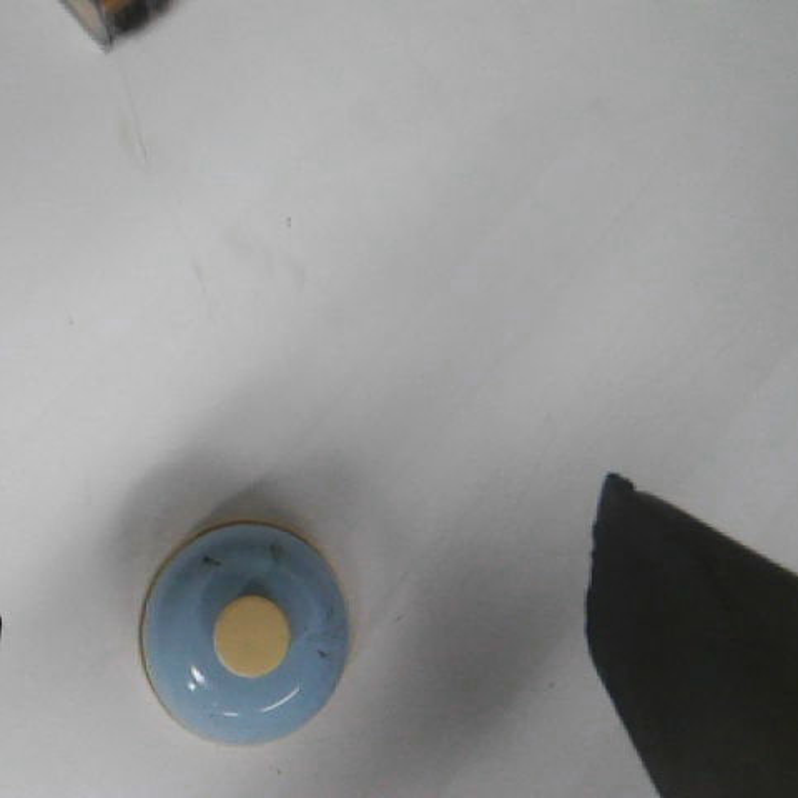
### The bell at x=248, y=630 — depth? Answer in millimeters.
about 216 mm

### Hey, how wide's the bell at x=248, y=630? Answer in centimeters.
about 6 cm

